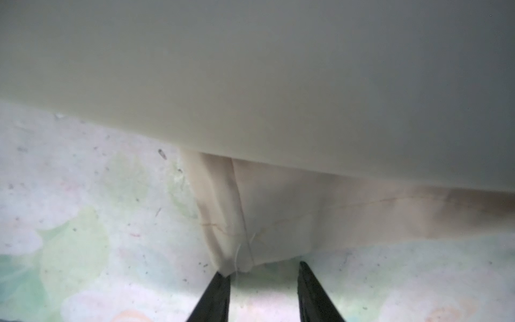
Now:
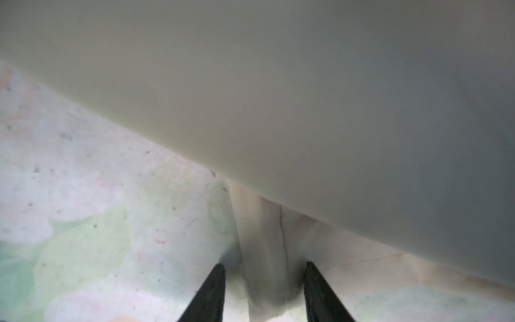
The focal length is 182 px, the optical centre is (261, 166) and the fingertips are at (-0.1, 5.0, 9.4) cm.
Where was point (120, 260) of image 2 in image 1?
[107, 258]
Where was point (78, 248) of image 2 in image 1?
[68, 252]
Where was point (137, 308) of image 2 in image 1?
[136, 302]
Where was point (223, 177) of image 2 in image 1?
[175, 157]
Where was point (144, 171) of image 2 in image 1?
[98, 168]
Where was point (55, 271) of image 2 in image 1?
[56, 275]
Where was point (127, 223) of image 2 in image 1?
[100, 222]
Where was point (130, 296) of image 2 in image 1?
[126, 291]
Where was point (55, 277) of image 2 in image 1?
[59, 281]
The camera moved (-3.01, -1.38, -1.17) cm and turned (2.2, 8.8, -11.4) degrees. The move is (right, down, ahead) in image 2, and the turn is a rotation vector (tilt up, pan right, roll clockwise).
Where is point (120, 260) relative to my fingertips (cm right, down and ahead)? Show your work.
Match in image 1: (107, 258)
Lens distortion: small
With the camera's turn undone = (107, 258) rotated by (-2.2, -8.8, 11.4) degrees = (27, 242)
Shift in x = 27 - 120 = -93 px
Pixels from centre = 27 - 261 = -234 px
Depth = (focal length · move right - pixels from centre · move ahead) / shift = (182 · (-3.01) - (-234) · (-1.17)) / (-93) = (-547.82 - 273.78) / (-93) = -821.6 / (-93) = 8.8 cm
Right of the camera ≈ -6.9 cm
Down from the camera ≈ 4.3 cm
From the fingertips = (right, down, depth) - fingertips = (-6.9, 4.3, 8.8) - (-0.1, 5.0, 9.4) = (-6.8, -0.7, -0.6) cm
Would closing now pinch that exact spot? no
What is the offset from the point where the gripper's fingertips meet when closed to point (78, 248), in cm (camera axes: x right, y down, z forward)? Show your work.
Match in image 1: (68, 252)
Lens distortion: small
With the camera's turn undone = (68, 252) rotated by (-2.2, -8.8, 11.4) degrees = (-27, 228)
Shift in x = -27 - 78 = -105 px
Pixels from centre = -27 - 261 = -288 px
Depth = (focal length · move right - pixels from centre · move ahead) / shift = (182 · (-3.01) - (-288) · (-1.17)) / (-105) = (-547.82 - 336.96) / (-105) = -884.78 / (-105) = 8.4 cm
Right of the camera ≈ -8.5 cm
Down from the camera ≈ 3.5 cm
From the fingertips = (right, down, depth) - fingertips = (-8.5, 3.5, 8.4) - (-0.1, 5.0, 9.4) = (-8.4, -1.5, -1.0) cm
Would closing now pinch that exact spot? no
